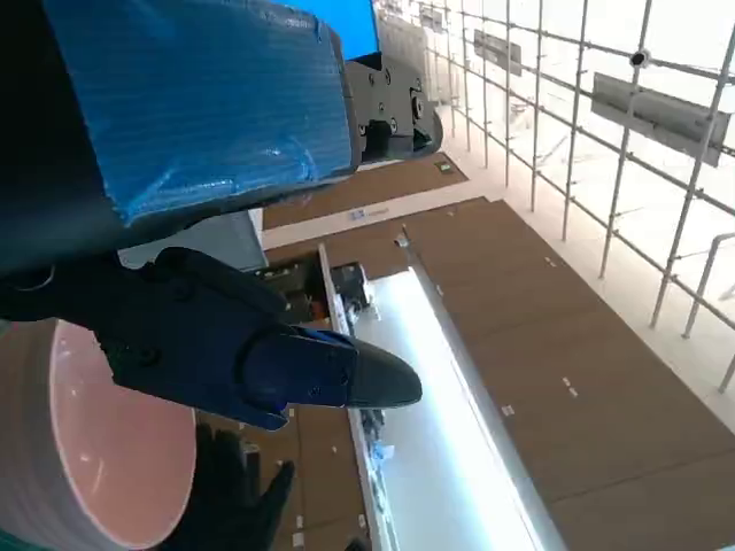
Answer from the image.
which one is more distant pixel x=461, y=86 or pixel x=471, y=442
pixel x=461, y=86

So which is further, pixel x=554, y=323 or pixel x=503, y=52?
pixel x=503, y=52

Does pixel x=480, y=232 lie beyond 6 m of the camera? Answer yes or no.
no

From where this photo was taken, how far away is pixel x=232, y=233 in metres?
1.05

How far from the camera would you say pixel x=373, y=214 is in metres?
3.89

